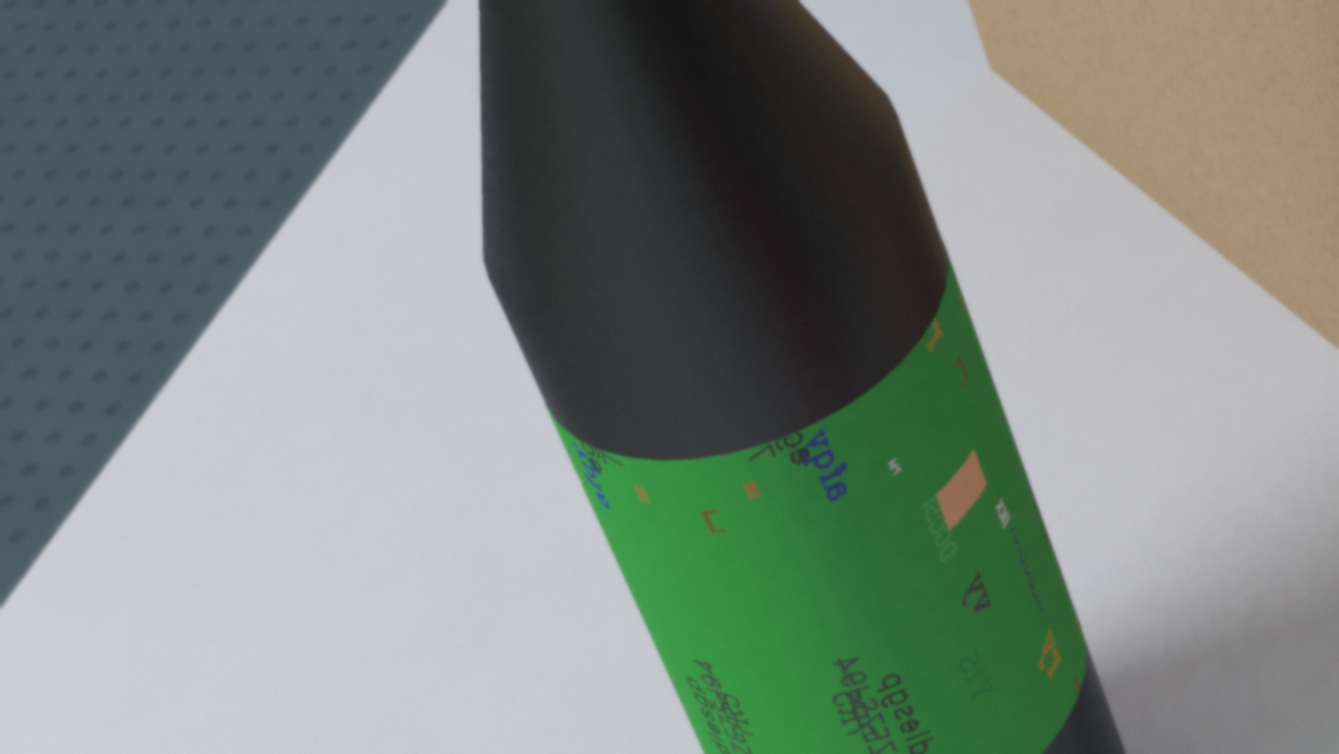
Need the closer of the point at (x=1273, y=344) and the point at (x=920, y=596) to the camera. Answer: point at (x=920, y=596)
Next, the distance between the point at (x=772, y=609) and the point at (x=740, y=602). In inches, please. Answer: 0.2
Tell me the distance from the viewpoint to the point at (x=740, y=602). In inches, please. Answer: 19.8
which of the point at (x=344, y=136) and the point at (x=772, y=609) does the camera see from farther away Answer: point at (x=344, y=136)
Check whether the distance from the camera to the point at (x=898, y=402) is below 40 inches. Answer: Yep
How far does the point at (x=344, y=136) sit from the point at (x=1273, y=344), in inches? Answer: 67.3
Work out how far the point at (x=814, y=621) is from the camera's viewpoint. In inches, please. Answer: 19.8
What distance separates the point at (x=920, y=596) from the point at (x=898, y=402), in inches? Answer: 1.2
